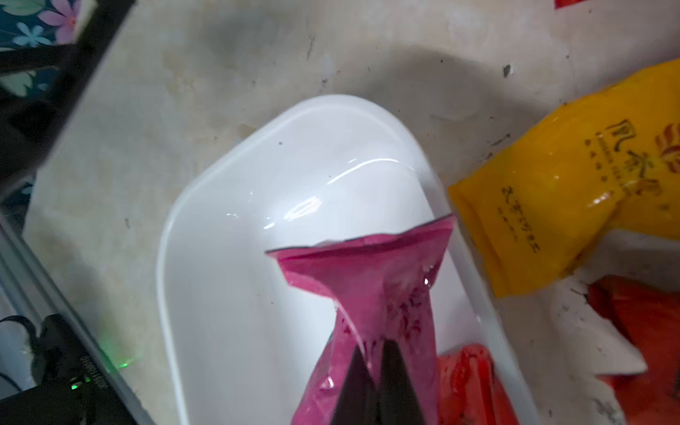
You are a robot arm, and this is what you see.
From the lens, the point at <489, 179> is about 14.3 cm away.
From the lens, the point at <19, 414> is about 29.4 cm away.
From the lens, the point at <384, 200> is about 18.4 cm away.
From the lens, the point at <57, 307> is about 37.9 cm away.
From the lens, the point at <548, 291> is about 14.7 cm away.
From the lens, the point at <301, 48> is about 21.2 cm away.
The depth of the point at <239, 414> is 19.4 cm.
